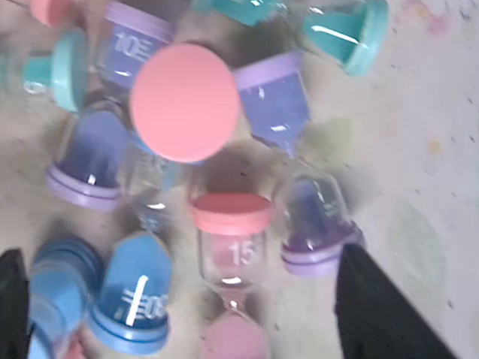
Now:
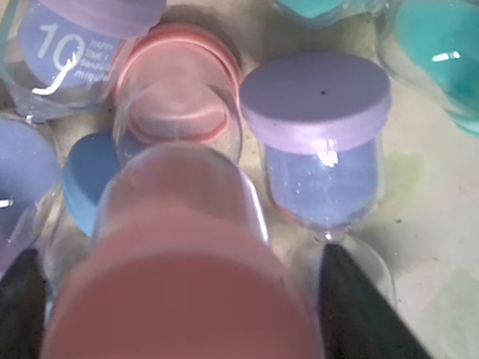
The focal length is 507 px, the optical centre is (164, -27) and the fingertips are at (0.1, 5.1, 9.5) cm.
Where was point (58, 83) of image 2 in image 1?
[128, 65]
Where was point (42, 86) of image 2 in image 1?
[120, 69]
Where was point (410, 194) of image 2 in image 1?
[350, 145]
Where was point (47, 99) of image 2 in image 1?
[124, 76]
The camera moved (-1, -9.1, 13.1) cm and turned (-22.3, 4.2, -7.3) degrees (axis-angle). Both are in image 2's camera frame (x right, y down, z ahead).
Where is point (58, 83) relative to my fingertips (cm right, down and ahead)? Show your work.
In image 1: (128, 65)
Lens distortion: small
Corrected for the turn = (128, 65) rotated by (22.3, -4.2, 7.3) degrees = (91, -142)
Disparity in y = -142 - 83 = -225 px
Pixels from centre = -142 - (-27) = -115 px
Depth = (focal length × move down - pixels from centre × move ahead) / disparity = (507 × (-9.1) - (-115) × 13.1) / (-225) = (-4613.7 - (-1506.5)) / (-225) = -3107.2 / (-225) = 13.8 cm
Right of the camera ≈ -2.9 cm
Down from the camera ≈ 2.8 cm
Offset = (right, down, depth) - fingertips = (-2.9, 2.8, 13.8) - (0.1, 5.1, 9.5) = (-3.0, -2.3, 4.3) cm
Is that point where the fingertips would close? no
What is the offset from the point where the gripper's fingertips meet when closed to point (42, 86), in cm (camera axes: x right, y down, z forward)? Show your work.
In image 1: (120, 69)
Lens distortion: small
Corrected for the turn = (120, 69) rotated by (22.3, -4.2, 7.3) degrees = (82, -139)
Disparity in y = -139 - 86 = -225 px
Pixels from centre = -139 - (-27) = -112 px
Depth = (focal length × move down - pixels from centre × move ahead) / disparity = (507 × (-9.1) - (-112) × 13.1) / (-225) = (-4613.7 - (-1467.2)) / (-225) = -3146.5 / (-225) = 14.0 cm
Right of the camera ≈ -3.4 cm
Down from the camera ≈ 2.9 cm
Offset = (right, down, depth) - fingertips = (-3.4, 2.9, 14.0) - (0.1, 5.1, 9.5) = (-3.5, -2.2, 4.5) cm
Is that point where the fingertips would close? no
